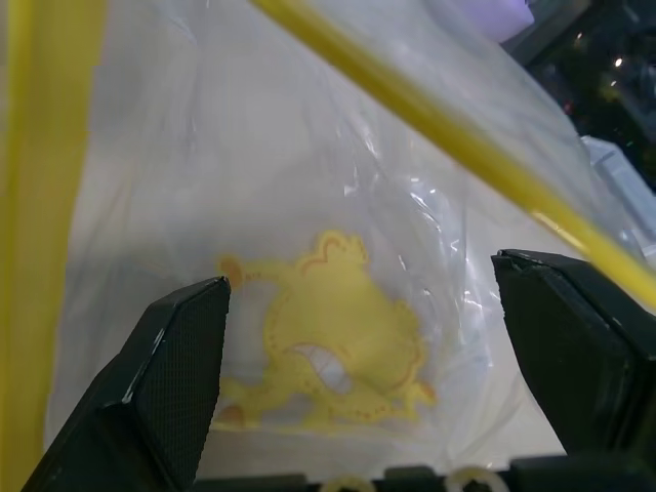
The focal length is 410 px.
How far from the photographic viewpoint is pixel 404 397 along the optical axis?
12.6 cm

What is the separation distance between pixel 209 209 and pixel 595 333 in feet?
0.323

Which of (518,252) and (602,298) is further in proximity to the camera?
(518,252)

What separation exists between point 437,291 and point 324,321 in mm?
51

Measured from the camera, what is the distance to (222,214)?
121 mm

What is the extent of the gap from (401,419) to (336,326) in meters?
0.034

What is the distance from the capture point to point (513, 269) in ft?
0.299

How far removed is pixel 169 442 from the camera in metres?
0.067

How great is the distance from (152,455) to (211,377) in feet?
0.085

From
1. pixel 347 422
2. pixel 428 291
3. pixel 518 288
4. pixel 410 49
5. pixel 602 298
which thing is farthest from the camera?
pixel 410 49

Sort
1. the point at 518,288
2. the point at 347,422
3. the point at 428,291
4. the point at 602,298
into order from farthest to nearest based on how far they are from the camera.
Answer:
the point at 428,291 > the point at 347,422 > the point at 518,288 > the point at 602,298

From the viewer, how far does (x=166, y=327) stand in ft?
0.238

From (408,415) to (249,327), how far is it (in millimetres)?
56

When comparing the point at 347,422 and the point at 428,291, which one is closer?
the point at 347,422

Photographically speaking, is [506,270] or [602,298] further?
[506,270]

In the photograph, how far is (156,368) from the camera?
6.7 cm

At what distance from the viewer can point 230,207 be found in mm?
123

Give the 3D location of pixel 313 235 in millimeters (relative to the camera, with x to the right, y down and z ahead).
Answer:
(-4, -3, 137)

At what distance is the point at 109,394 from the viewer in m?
0.062

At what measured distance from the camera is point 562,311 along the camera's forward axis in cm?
7.1

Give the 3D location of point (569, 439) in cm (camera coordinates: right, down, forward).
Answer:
(4.3, 3.5, 7.0)

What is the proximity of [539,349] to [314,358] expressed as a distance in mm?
62

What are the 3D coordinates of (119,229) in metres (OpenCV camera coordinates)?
(-0.054, -0.004, 0.104)
